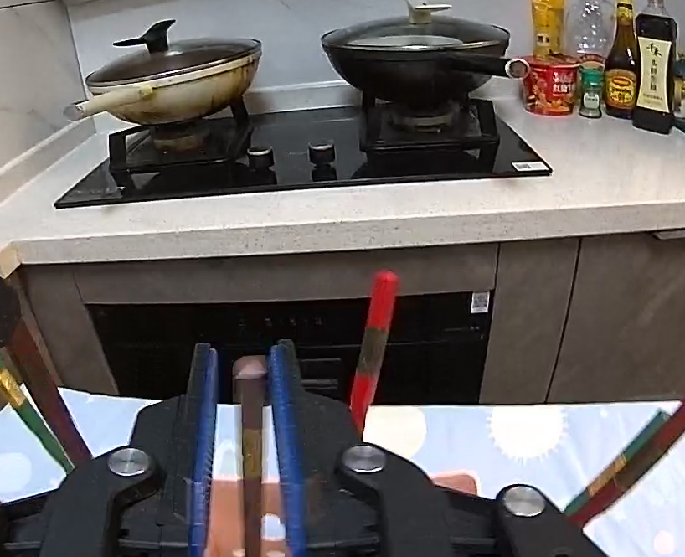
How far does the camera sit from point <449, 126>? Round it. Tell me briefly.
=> 33 inches.
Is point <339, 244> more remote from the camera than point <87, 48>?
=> No
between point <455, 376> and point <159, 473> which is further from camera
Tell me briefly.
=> That's point <455, 376>.
